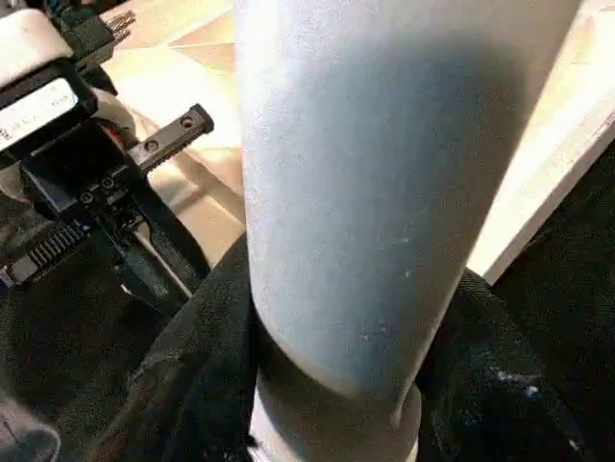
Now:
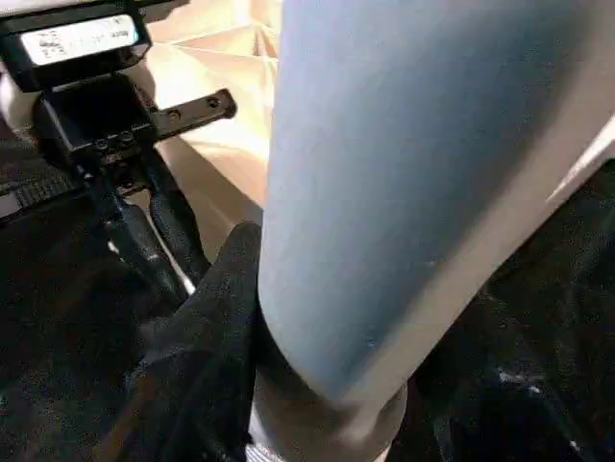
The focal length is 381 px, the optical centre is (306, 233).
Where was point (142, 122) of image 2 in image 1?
[119, 169]
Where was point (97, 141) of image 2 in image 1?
[82, 196]
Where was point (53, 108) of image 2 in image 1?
[33, 175]
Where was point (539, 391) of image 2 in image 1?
on the gripper
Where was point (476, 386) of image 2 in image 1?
on the gripper
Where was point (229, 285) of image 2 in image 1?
on the gripper
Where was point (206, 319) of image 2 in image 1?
on the gripper
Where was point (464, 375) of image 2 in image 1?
on the gripper
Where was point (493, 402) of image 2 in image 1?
on the gripper
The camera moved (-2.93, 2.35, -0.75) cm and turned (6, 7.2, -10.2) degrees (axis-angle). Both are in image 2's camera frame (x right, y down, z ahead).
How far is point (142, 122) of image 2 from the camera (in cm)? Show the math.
Same point in image 1: (119, 169)
Lens distortion: small
Without the rotation = (119, 169) rotated by (-6, -7.2, 10.2) degrees = (71, 168)
Disparity in x = 71 - 142 = -71 px
Pixels from centre = 71 - 306 = -235 px
Depth = (focal length · move right - pixels from centre · move ahead) / disparity = (381 · (-2.93) - (-235) · (-0.75)) / (-71) = (-1116.33 - 176.25) / (-71) = -1292.58 / (-71) = 18.2 cm
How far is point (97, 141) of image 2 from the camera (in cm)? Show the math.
Same point in image 1: (82, 196)
Lens distortion: small
Without the rotation = (82, 196) rotated by (-6, -7.2, 10.2) degrees = (23, 188)
Disparity in x = 23 - 97 = -74 px
Pixels from centre = 23 - 306 = -283 px
Depth = (focal length · move right - pixels from centre · move ahead) / disparity = (381 · (-2.93) - (-283) · (-0.75)) / (-74) = (-1116.33 - 212.25) / (-74) = -1328.58 / (-74) = 18.0 cm
